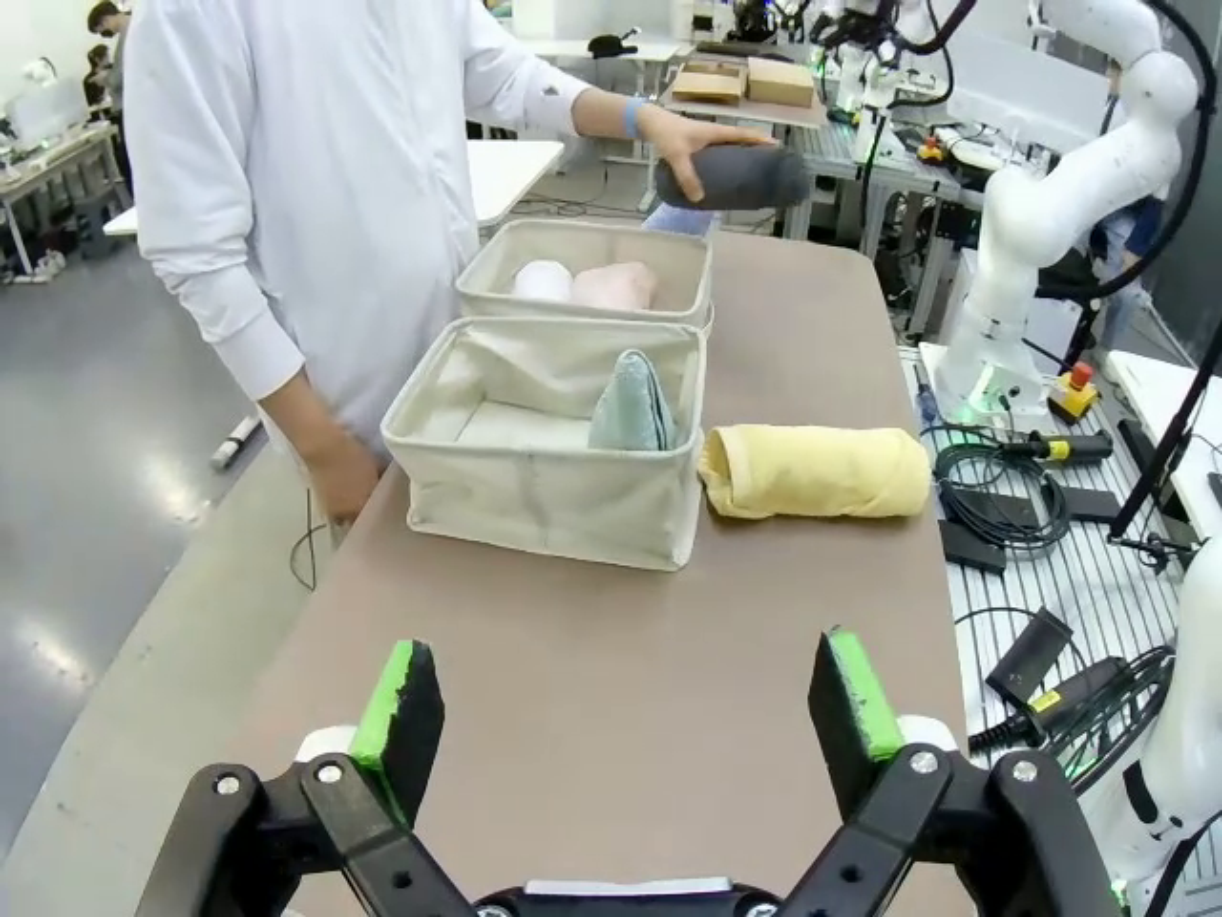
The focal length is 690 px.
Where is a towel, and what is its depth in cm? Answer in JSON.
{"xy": [760, 472], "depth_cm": 64.4}
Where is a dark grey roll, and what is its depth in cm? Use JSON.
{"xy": [739, 176], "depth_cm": 74.2}
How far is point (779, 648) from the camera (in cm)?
57.1
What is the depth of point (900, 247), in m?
2.826
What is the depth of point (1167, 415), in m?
0.967
